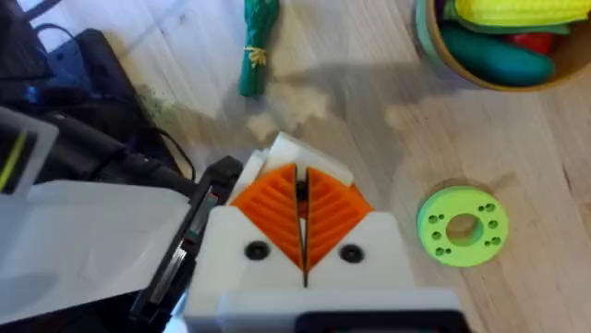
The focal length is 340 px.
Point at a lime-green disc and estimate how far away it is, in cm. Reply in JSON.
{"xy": [460, 251], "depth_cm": 35.9}
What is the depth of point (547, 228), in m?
0.363
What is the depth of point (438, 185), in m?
0.365
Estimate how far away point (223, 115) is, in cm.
37.3
